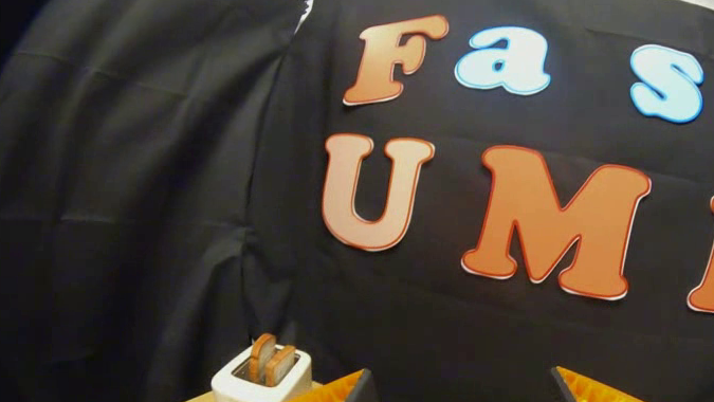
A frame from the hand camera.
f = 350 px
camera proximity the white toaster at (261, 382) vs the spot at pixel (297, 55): white toaster at (261, 382)
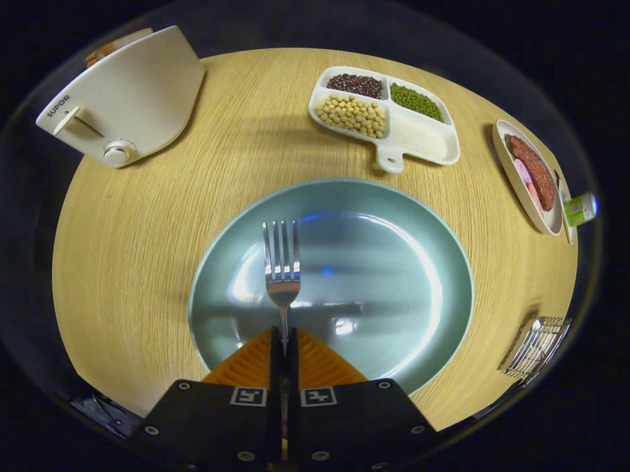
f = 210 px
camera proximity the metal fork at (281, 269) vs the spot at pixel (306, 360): spot at pixel (306, 360)
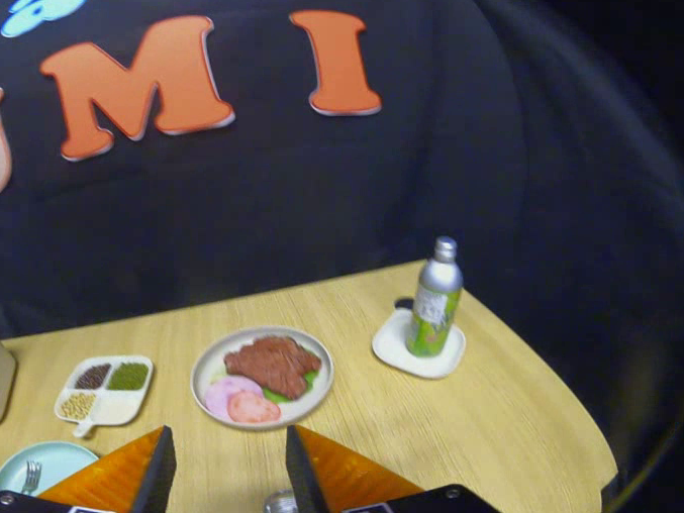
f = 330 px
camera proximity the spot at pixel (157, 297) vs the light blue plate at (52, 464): light blue plate at (52, 464)
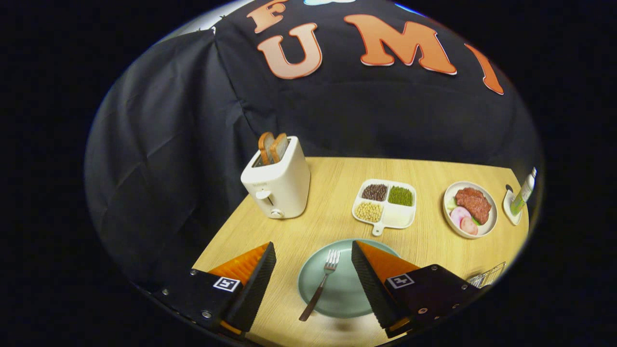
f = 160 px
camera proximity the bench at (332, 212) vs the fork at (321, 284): fork
